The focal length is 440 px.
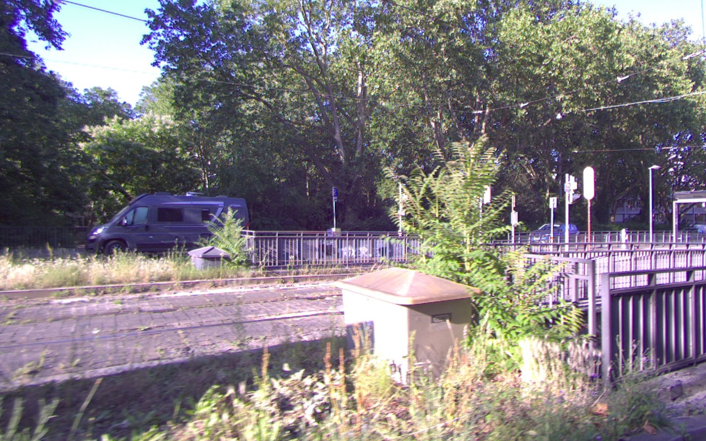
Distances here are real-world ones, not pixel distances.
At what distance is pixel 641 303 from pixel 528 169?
38276 millimetres

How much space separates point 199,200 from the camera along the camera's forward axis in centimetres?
1820

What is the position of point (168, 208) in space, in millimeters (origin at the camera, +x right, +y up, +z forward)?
(-7249, 448, 17604)

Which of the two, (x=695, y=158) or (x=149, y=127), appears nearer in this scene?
(x=695, y=158)

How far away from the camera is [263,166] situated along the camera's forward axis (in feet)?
82.5

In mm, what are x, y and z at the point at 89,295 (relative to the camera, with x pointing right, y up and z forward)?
(-5154, -1416, 8826)

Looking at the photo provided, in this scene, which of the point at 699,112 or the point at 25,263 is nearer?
the point at 25,263

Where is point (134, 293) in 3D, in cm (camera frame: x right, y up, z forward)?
(-449, -145, 925)

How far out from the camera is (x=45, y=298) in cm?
861

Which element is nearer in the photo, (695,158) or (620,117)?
(620,117)

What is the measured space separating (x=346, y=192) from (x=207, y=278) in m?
19.9

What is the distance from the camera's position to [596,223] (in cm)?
4446

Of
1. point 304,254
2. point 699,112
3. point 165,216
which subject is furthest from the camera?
point 699,112

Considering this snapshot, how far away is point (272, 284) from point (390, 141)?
30.7 meters

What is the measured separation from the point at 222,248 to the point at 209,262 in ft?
1.62

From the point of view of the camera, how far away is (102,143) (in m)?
45.5

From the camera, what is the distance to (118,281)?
31.3 ft

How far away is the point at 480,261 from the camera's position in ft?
13.6

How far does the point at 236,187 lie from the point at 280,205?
3.32 metres

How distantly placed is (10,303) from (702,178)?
6795 cm

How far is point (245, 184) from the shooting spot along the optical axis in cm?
2510

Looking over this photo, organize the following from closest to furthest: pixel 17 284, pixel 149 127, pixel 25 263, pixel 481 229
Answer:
pixel 481 229
pixel 17 284
pixel 25 263
pixel 149 127

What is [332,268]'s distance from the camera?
485 inches
